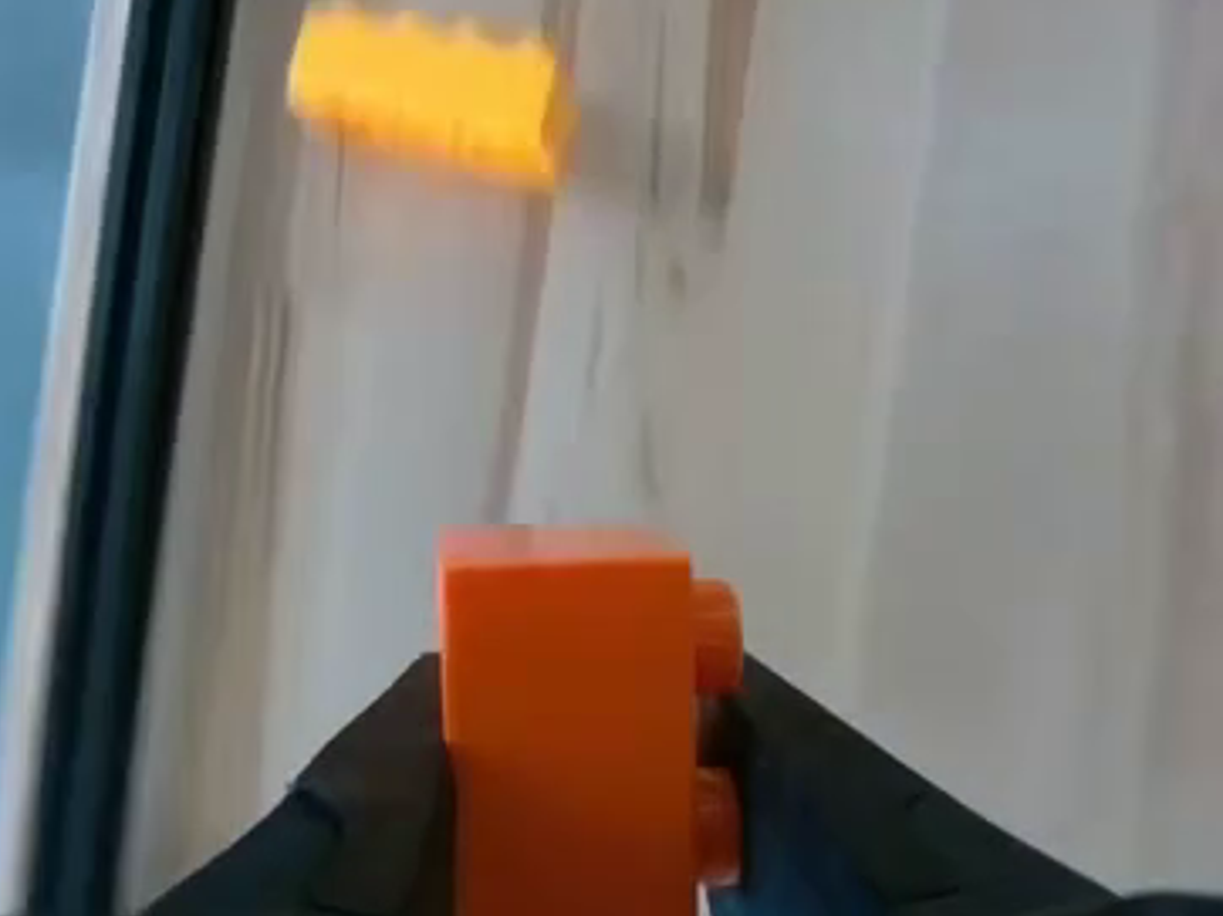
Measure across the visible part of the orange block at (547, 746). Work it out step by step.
Actual size ≈ 2.0 cm
Endpoints: (446, 750), (699, 741)
Apparent size = √((699 - 446)² + (750 - 741)²) = 253 px
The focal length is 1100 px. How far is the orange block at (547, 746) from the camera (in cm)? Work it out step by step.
Depth = focal length × actual size / apparent size = 1100 × 2.0 / 253 = 8.7 cm
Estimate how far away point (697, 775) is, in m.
0.09
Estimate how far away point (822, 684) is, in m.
0.26
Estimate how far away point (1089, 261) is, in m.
0.25
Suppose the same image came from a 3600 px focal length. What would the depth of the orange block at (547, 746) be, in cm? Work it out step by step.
Depth = focal length × actual size / apparent size = 3600 × 2.0 / 253 = 28.5 cm
